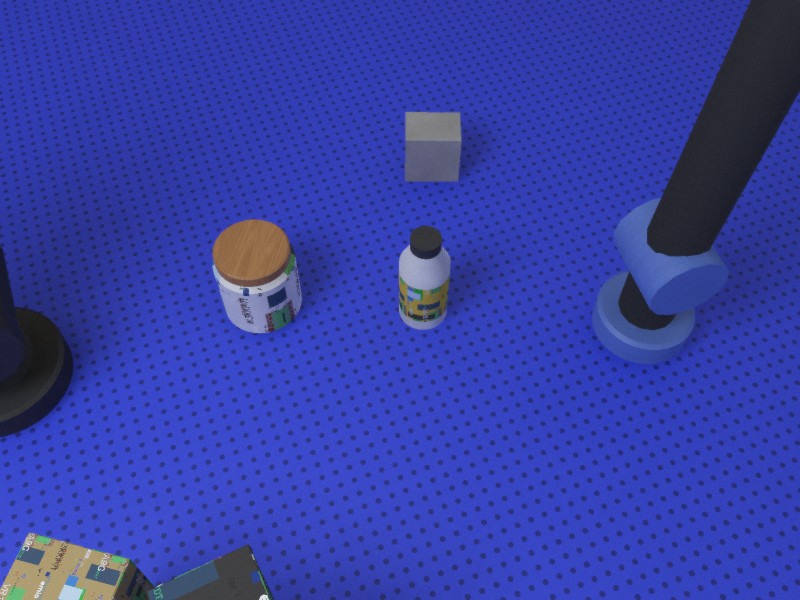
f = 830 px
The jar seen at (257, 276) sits 776 millimeters from the camera.
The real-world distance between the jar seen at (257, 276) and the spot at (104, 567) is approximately 327 millimeters.
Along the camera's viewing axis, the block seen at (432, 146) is 924 millimeters out.
